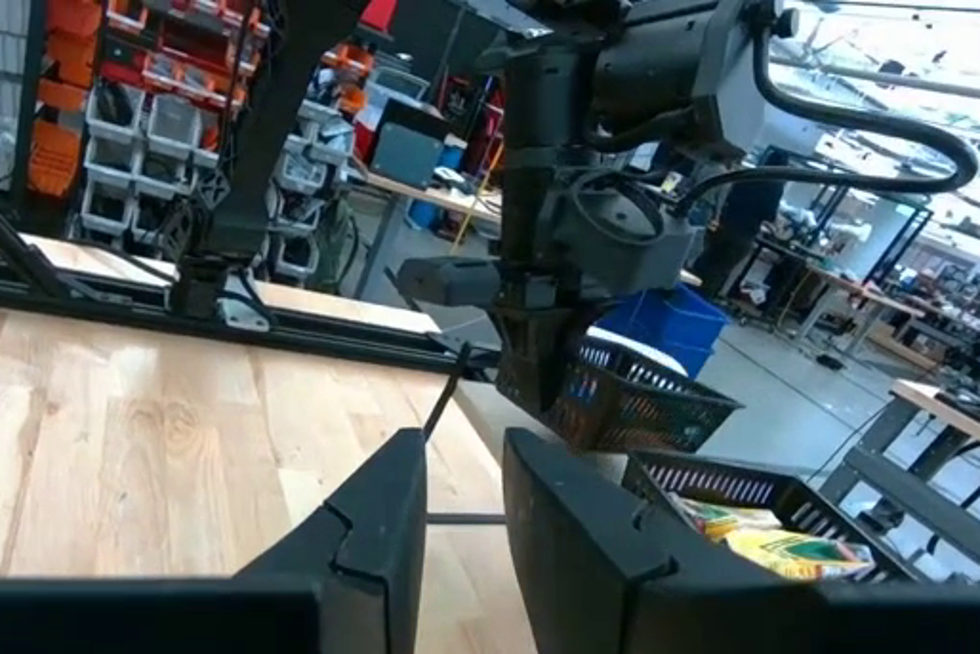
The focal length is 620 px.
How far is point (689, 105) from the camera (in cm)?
28.2
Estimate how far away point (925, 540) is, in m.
2.54
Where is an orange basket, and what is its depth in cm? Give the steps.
Position in the image: (58, 142)
Opposite edges: (49, 195), (58, 127)
Size in pixels = sqrt((58 - 49)^2 + (195 - 127)^2) = 69 px
Actual size ≈ 26.0 cm
Distance from the camera = focal length * actual size / size in pixels = 620 * 26.0 / 69 = 233.6 cm
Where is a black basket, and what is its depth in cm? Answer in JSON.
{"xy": [630, 407], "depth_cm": 36.1}
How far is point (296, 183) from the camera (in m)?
2.22
